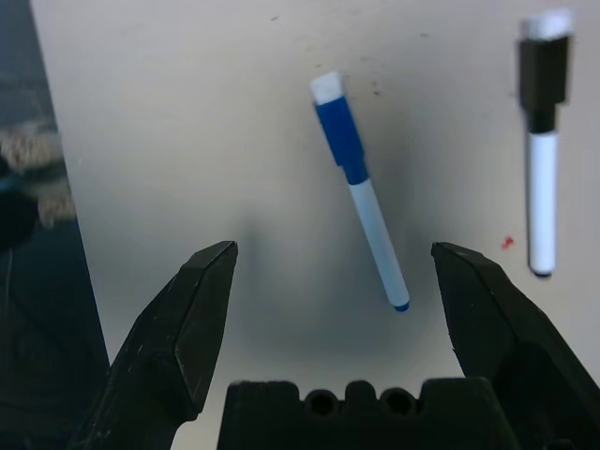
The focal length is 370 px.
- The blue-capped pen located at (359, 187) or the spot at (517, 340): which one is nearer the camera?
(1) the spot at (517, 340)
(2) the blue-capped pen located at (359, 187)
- (1)
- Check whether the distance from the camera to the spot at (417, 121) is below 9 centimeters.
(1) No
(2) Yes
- (1)
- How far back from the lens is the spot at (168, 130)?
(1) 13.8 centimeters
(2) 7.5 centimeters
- (1)
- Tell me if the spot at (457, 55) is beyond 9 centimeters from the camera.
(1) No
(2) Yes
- (2)
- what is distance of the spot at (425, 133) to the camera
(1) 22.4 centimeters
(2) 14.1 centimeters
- (2)
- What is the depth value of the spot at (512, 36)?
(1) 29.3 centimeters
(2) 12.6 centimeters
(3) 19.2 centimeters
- (2)
